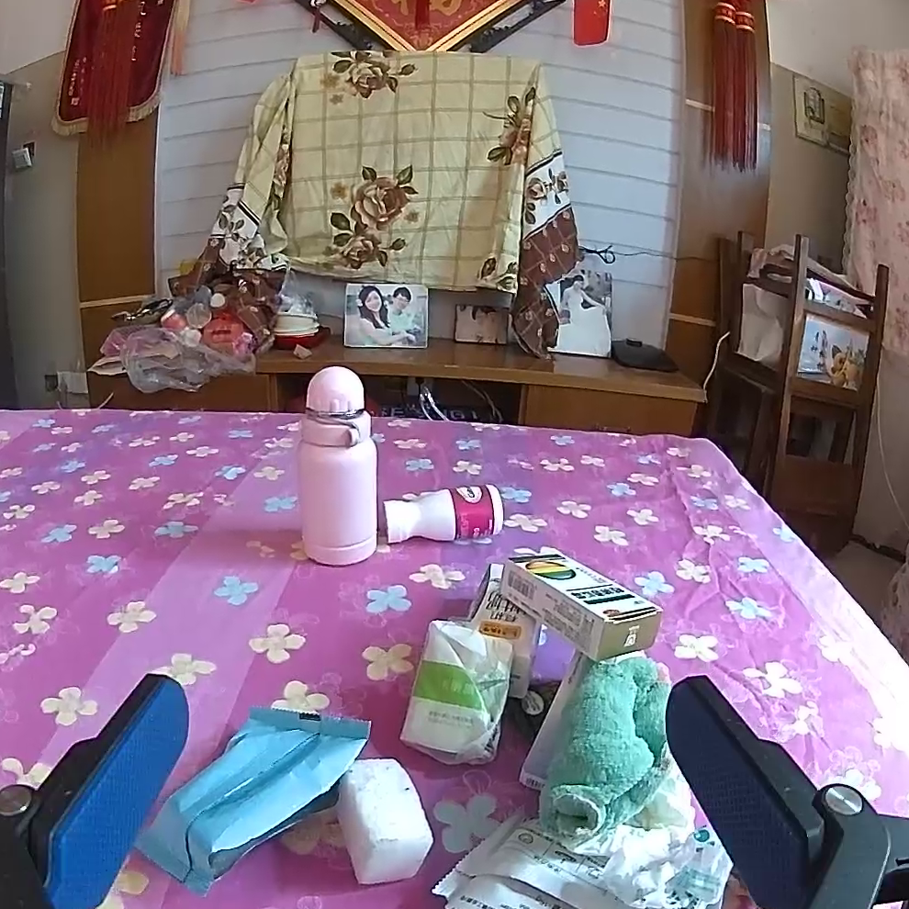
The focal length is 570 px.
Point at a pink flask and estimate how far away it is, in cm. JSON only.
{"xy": [340, 457], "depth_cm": 44.7}
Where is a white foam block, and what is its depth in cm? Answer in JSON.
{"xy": [380, 813], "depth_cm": 22.7}
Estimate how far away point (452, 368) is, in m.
1.499
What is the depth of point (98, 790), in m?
0.070
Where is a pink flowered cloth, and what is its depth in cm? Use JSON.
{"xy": [3, 577], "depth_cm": 43.0}
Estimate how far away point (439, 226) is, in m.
1.487
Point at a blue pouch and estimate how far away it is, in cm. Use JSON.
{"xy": [278, 772], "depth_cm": 24.5}
